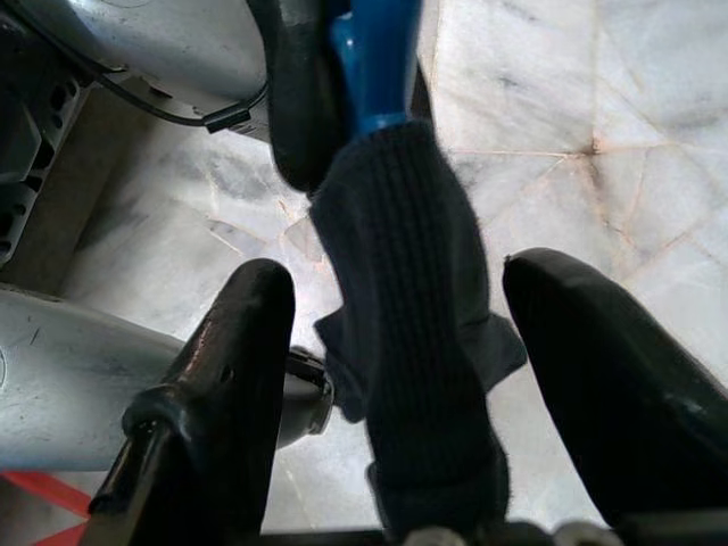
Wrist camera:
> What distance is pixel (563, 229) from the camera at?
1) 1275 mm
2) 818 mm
2)
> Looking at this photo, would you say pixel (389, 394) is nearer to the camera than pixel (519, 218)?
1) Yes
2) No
1)
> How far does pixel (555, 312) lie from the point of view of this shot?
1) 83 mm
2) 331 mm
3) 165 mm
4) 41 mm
1)
